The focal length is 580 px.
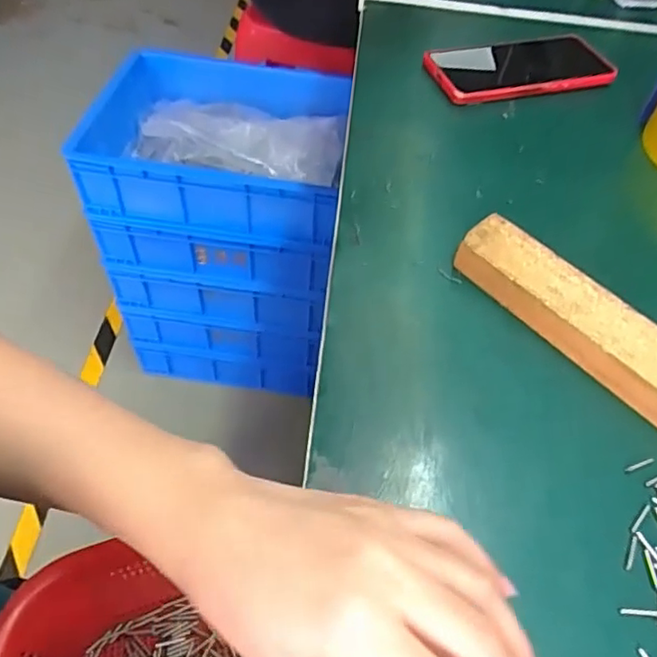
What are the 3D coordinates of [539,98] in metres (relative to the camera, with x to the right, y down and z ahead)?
(0.184, -0.201, 0.510)

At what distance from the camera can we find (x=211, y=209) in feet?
2.663

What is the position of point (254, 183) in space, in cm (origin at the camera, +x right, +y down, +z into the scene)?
(-9.5, -18.7, 75.6)

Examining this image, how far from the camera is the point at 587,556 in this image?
276 mm

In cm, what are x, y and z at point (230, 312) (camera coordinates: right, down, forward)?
(-16.5, -2.6, 98.0)

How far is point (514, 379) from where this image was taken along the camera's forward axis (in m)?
0.333

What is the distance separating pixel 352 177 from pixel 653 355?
227 mm

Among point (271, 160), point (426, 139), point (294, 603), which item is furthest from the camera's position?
point (271, 160)

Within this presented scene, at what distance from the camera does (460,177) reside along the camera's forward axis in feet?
1.450

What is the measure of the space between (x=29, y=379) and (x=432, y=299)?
0.229 m

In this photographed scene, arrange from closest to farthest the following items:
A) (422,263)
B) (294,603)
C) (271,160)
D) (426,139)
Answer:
(294,603) → (422,263) → (426,139) → (271,160)

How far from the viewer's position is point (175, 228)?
2.786 feet

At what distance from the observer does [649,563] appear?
274 millimetres

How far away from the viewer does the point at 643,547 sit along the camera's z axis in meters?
0.278

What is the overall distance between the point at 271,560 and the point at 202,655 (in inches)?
7.60

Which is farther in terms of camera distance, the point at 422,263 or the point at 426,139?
the point at 426,139

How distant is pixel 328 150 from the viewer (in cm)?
90.3

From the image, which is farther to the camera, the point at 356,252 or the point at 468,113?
the point at 468,113

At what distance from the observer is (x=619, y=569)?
0.272 metres

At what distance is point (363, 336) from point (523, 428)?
10.3cm

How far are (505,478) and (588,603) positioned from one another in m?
0.065

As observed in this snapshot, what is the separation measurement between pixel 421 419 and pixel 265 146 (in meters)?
0.648

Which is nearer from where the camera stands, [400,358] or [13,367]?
[13,367]
